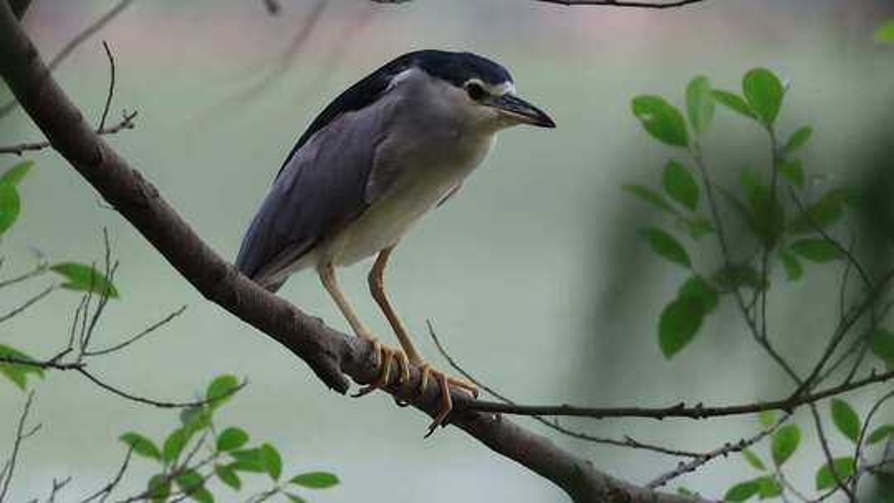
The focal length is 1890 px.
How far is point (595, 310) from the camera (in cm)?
89.0
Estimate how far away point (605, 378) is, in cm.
89.0
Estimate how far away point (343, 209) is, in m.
2.003
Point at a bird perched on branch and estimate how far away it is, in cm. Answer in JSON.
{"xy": [383, 182], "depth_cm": 201.2}
